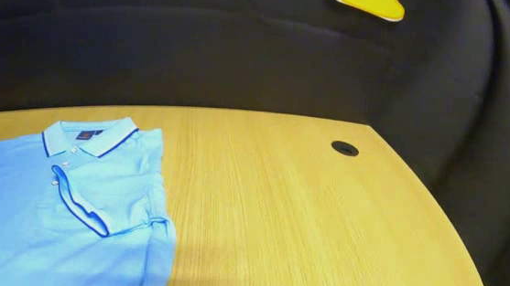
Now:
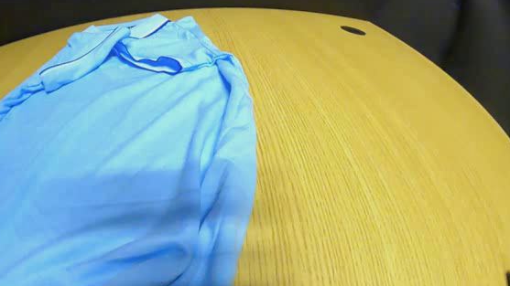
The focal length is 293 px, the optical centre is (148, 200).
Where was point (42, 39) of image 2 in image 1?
[14, 120]
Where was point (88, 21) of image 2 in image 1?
[66, 106]
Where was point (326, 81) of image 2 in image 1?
[269, 259]
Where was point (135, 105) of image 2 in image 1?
[45, 275]
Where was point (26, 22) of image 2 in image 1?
[3, 95]
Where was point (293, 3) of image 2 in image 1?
[286, 104]
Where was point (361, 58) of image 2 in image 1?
[337, 204]
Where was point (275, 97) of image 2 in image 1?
out of view
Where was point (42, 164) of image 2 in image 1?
out of view
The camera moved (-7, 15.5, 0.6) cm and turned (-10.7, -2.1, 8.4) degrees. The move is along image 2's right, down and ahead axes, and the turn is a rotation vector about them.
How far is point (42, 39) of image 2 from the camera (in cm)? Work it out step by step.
In image 1: (14, 120)
Lens distortion: too large to triangulate
Depth by eye: about 54.9 cm
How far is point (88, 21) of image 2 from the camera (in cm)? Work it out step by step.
In image 1: (66, 106)
Lens distortion: too large to triangulate
Depth by eye: about 56.7 cm
